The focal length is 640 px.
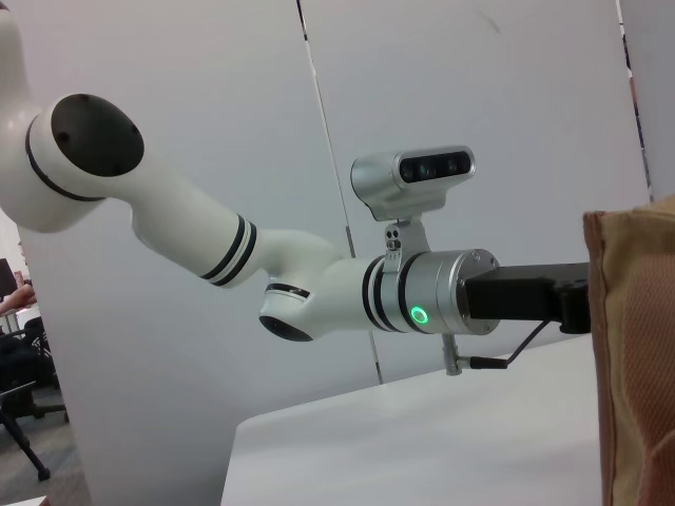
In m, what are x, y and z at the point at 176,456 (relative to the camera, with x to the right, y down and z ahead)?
(-0.221, 0.266, 0.845)

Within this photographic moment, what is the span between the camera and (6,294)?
382.6 cm

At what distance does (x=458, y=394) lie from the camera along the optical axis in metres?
0.745

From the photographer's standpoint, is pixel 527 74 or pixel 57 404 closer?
pixel 527 74

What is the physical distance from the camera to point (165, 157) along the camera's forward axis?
2.622ft

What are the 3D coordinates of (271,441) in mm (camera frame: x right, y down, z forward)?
(-82, 210, 721)

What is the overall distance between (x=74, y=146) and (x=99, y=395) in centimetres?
49.2

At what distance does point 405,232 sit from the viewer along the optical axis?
0.483 m

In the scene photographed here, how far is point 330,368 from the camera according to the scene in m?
0.854

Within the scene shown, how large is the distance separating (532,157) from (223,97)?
408 millimetres

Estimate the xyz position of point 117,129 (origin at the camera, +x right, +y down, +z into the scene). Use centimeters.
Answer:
(-15.6, -8.6, 44.3)

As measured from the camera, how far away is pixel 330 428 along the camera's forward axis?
2.378 ft

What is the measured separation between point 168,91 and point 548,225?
0.522 metres

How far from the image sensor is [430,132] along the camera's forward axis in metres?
0.830

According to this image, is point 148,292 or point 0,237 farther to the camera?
point 0,237

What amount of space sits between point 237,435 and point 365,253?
0.909 feet

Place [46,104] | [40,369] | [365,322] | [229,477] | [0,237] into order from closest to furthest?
[365,322] < [229,477] < [46,104] < [40,369] < [0,237]

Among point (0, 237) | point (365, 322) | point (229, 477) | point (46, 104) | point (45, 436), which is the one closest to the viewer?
point (365, 322)

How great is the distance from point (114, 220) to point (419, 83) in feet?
1.387

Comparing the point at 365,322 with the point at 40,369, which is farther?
the point at 40,369

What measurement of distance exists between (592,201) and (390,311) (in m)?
0.499

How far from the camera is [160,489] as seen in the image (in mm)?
847

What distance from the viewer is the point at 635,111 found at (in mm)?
853
